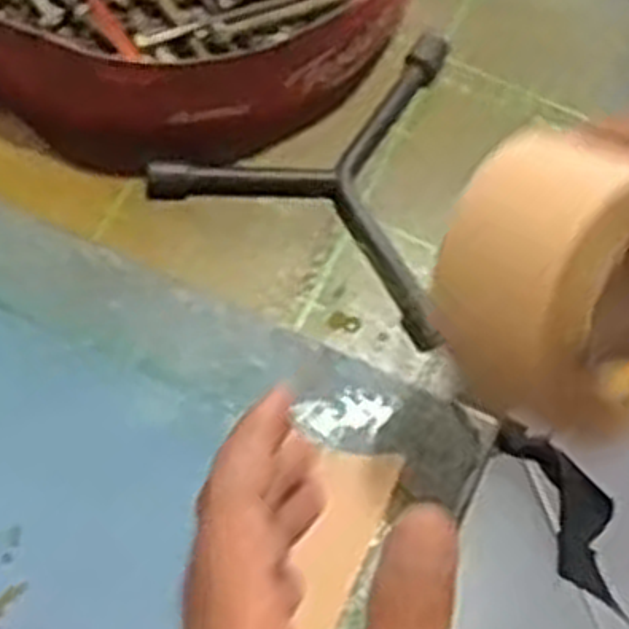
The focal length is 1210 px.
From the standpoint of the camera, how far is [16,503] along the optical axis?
1.578 feet

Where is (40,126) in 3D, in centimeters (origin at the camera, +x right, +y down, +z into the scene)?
(-12.8, -8.8, 56.5)

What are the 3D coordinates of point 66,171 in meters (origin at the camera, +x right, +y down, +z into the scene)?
(-0.116, -0.067, 0.567)

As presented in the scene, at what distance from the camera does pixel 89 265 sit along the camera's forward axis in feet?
1.70

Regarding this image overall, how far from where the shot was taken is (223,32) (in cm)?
57.8

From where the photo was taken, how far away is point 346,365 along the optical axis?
1.662 feet

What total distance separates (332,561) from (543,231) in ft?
0.56

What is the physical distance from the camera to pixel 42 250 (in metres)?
0.52

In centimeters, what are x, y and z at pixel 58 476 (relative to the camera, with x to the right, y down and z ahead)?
(-9.9, 6.2, 48.5)

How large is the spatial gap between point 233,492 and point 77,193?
0.27m

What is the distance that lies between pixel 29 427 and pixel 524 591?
3.378 feet

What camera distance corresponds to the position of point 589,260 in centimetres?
36.6

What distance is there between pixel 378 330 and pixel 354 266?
0.03 m

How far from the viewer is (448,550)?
0.968 feet

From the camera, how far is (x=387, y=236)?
0.56 meters

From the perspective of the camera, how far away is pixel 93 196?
1.837 ft
